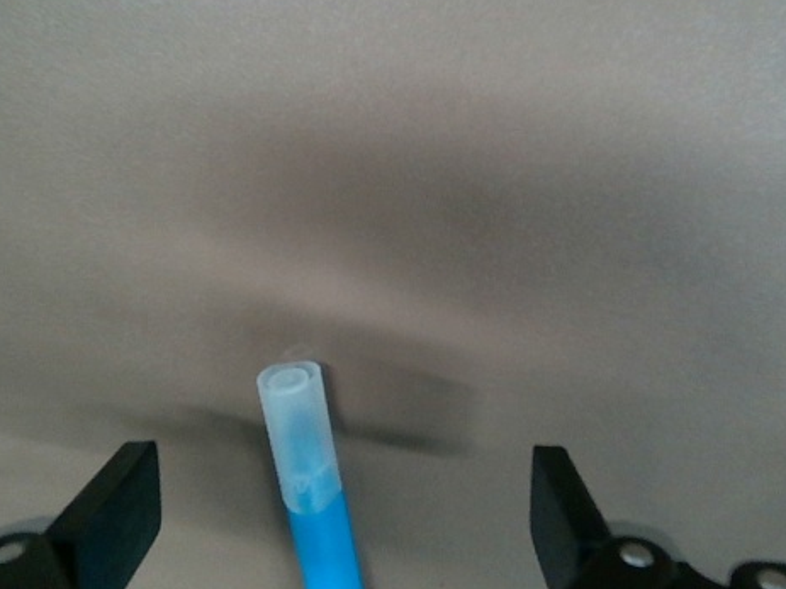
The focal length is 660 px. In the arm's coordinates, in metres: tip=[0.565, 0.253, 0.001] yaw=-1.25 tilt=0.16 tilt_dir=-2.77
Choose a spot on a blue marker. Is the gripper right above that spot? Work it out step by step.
Blue marker: at (316, 504)
Where the gripper would land: (354, 444)
Error right in the picture ≈ -0.010 m
Error up in the picture ≈ -0.010 m
Picture right, in the arm's axes = (cos(yaw), sin(yaw)) = (cos(-1.25), sin(-1.25)) = (0.315, -0.949)
Picture up, in the arm's axes = (-sin(yaw), cos(yaw)) = (0.949, 0.315)
Move = error right × picture right + error up × picture up = -0.010 × (0.315, -0.949) + (-0.010) × (0.949, 0.315) = (-0.013, 0.006) m
Goal = tip + move = (0.565, 0.253) + (-0.013, 0.006) = (0.552, 0.259) m
Length of the move = √((-0.013)² + 0.006²) = 0.014 m
Lined up (within 0.02 m)? 0.014 < 0.02, so yes
